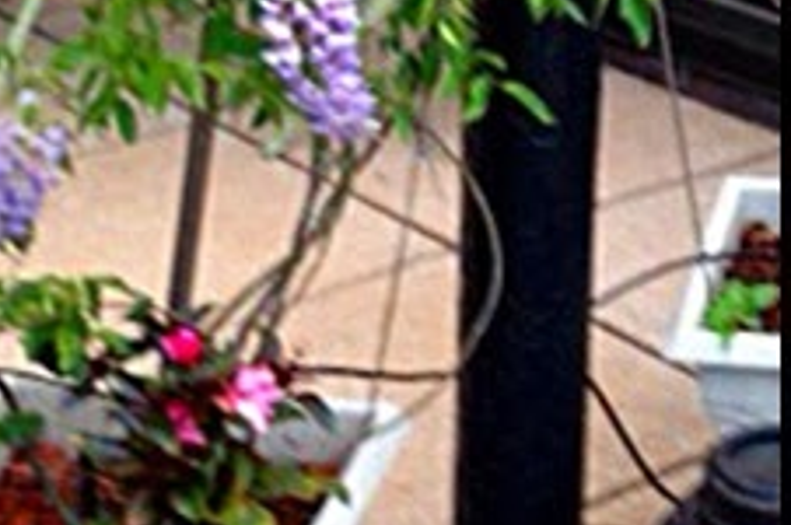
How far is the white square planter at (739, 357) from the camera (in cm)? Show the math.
Edge pixels: (724, 179), (724, 435)
Real size: about 27.2 cm
Size in pixels = 435 - 179 = 256 px
Focal length: about 2370 px
Depth = focal length * real size / size in pixels = 2370 * 27.2 / 256 = 251.8 cm
